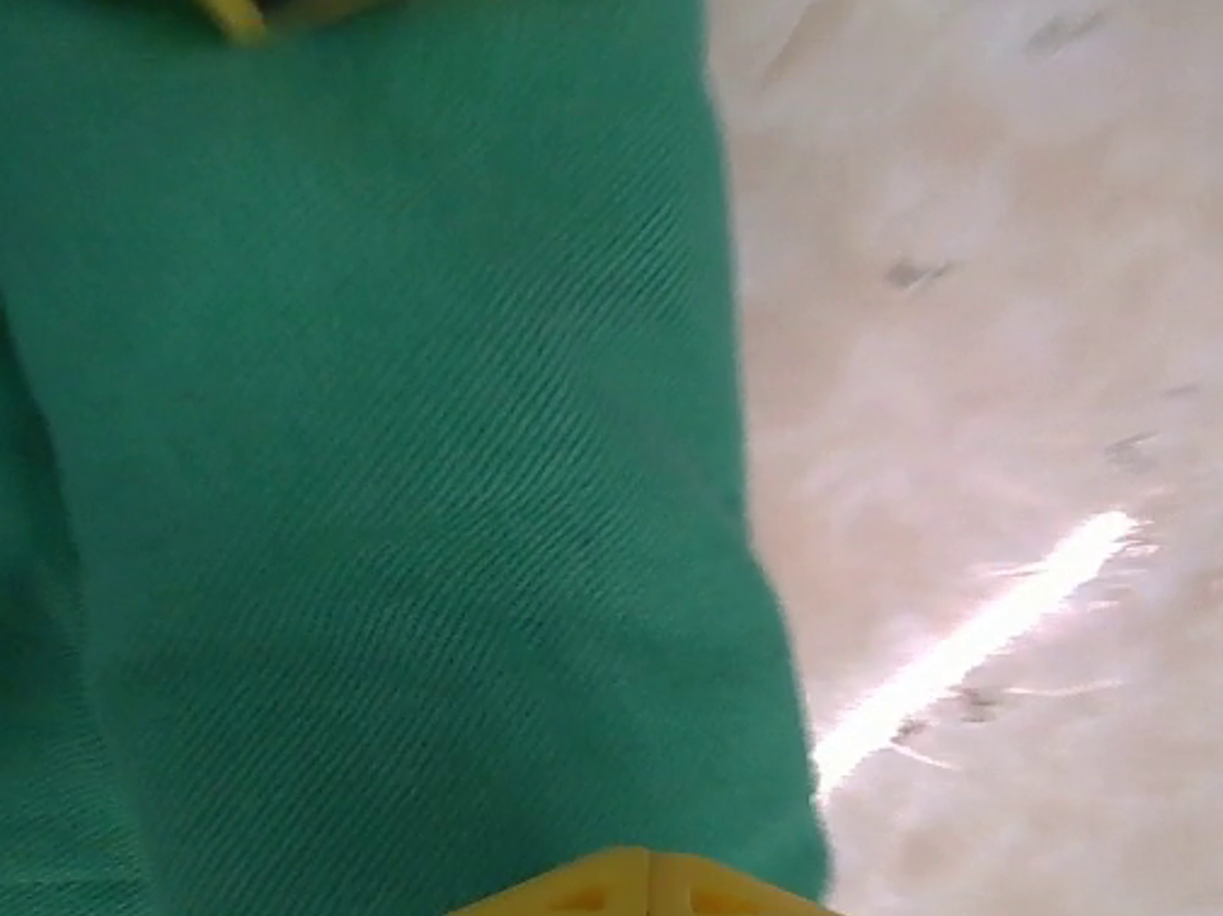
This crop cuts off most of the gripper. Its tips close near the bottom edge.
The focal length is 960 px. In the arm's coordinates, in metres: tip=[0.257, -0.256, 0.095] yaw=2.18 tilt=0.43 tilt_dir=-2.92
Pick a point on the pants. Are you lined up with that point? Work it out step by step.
Pants: at (371, 447)
Where the gripper would land: (626, 836)
Error right in the image ≈ -0.029 m
Error up in the image ≈ 0.046 m
Image right, in the arm's axes = (cos(yaw), sin(yaw)) = (cos(2.18), sin(2.18)) = (-0.572, 0.820)
Image up, in the arm's axes = (-sin(yaw), cos(yaw)) = (-0.820, -0.572)
Move = error right · image right + error up · image up = -0.029 · (-0.572, 0.820) + 0.046 · (-0.820, -0.572) = (-0.021, -0.050) m
Goal = tip + move = (0.257, -0.256) + (-0.021, -0.050) = (0.236, -0.306) m
Distance to move = √((-0.021)² + (-0.050)²) = 0.054 m
Lined up (within 0.02 m)? 0.054 ≥ 0.02, so no
